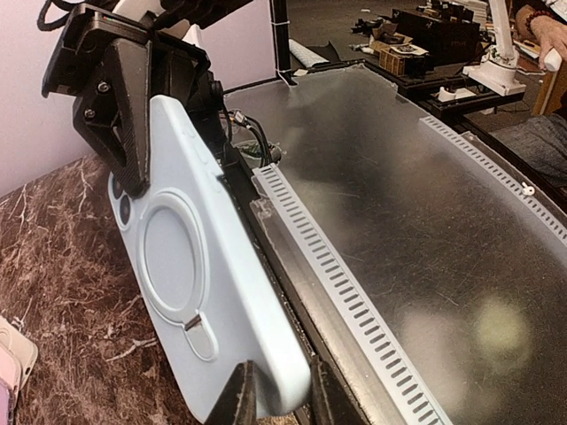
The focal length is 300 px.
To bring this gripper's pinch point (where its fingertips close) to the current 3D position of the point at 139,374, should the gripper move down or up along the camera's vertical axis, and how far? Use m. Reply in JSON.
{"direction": "down", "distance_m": 0.120}

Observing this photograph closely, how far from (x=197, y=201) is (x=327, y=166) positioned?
0.393m

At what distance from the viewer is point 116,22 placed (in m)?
0.125

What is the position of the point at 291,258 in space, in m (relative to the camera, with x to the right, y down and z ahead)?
(0.019, 0.053, 0.365)

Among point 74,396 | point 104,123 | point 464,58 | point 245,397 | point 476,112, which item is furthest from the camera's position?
point 464,58

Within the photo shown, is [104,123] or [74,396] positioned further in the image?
[74,396]

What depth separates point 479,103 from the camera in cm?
58.7

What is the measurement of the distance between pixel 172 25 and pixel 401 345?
0.337 meters

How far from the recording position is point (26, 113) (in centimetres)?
51.3

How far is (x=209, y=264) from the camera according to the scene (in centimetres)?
10.4

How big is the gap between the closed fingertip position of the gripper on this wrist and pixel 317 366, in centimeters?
1.5

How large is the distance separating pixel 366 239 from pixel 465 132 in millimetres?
373

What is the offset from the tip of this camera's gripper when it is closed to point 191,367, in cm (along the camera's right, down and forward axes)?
(-3.9, 1.2, 2.3)

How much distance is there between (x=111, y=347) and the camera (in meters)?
0.297

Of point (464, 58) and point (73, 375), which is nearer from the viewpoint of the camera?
point (73, 375)

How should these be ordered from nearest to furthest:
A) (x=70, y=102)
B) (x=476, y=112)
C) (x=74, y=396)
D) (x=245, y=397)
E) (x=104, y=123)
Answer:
1. (x=245, y=397)
2. (x=104, y=123)
3. (x=74, y=396)
4. (x=70, y=102)
5. (x=476, y=112)

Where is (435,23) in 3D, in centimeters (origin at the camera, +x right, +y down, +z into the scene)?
(164.5, -196.7, 241.8)

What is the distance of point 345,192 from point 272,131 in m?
0.210

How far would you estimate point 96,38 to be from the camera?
4.66 inches

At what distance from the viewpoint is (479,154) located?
18.83 inches

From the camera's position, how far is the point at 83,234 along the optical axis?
423 millimetres

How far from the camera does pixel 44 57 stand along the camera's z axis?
460mm

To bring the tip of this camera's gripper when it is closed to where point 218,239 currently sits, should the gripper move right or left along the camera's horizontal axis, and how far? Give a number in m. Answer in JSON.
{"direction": "left", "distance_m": 0.022}

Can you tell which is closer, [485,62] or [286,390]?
[286,390]

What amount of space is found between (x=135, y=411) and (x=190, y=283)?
0.249m

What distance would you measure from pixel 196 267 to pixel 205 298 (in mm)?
12

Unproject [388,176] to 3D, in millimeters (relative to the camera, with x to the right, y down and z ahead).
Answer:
(176, -58, 453)
